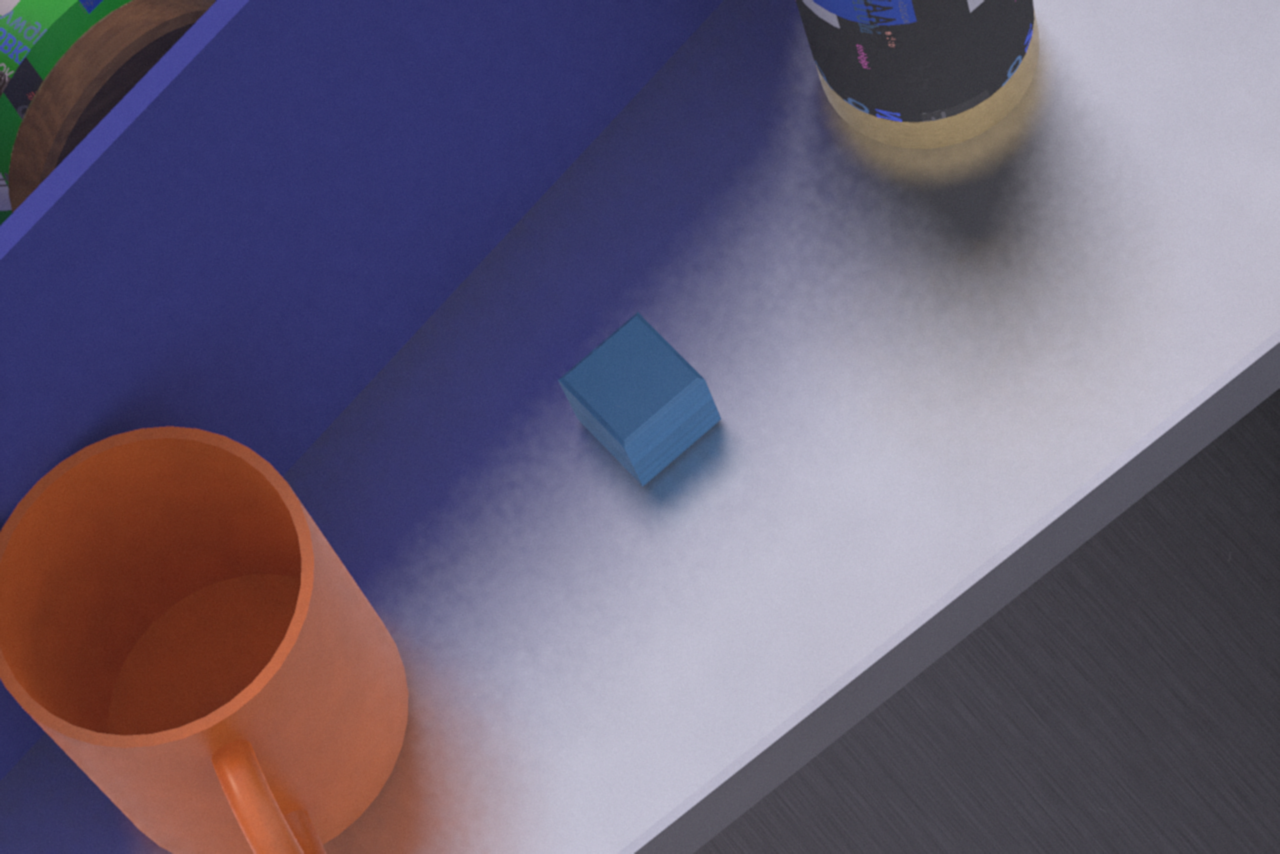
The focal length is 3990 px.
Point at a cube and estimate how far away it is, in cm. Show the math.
Location: (640, 399)
Endpoints: (596, 347), (684, 450)
Size in pixels = √((684 - 596)² + (450 - 347)²) = 135 px
True size ≈ 3.5 cm
Depth = focal length × true size / size in pixels = 3990 × 3.5 / 135 = 103.4 cm
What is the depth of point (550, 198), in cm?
106.6
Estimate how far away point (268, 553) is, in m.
1.018
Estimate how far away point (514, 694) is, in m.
1.010
